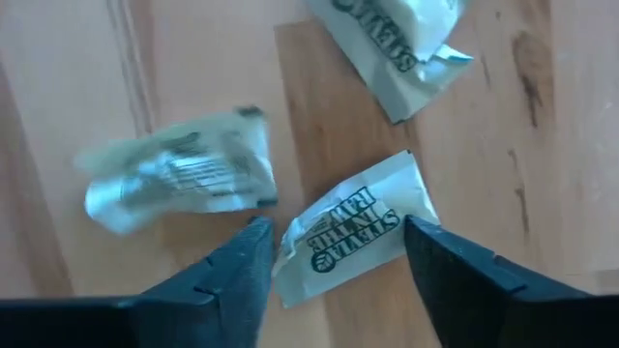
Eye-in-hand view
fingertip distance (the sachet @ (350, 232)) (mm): 9
